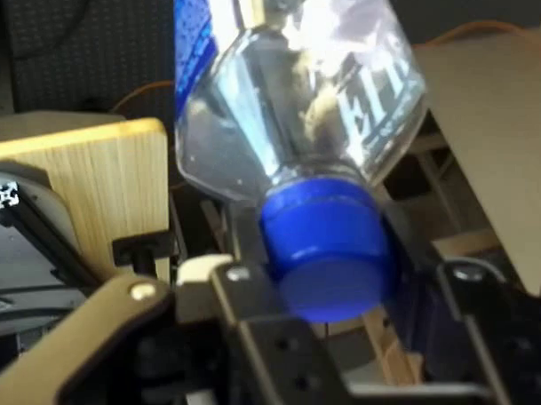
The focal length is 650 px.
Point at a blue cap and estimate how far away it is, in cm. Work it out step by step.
Position in the image: (326, 242)
Edge pixels: (312, 178), (347, 319)
Span in the image = √((347 - 312)² + (319 - 178)²) = 145 px
Physical span ≈ 3.5 cm
Depth = focal length · physical span / span in the image = 650 · 3.5 / 145 = 15.7 cm
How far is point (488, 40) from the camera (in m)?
1.934
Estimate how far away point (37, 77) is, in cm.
163.3
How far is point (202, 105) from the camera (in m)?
0.182
